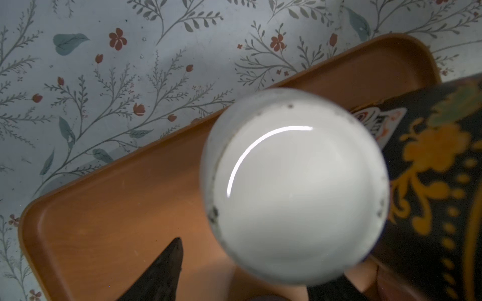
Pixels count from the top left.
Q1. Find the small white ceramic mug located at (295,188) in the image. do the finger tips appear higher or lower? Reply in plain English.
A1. The finger tips are lower in the image.

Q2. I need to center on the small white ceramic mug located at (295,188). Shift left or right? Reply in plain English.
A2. In the photo, the small white ceramic mug located at (295,188) is found to the right of the gripper.

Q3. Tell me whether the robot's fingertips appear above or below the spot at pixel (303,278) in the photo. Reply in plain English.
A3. In the photo, the robot's fingertips are above the spot at pixel (303,278).

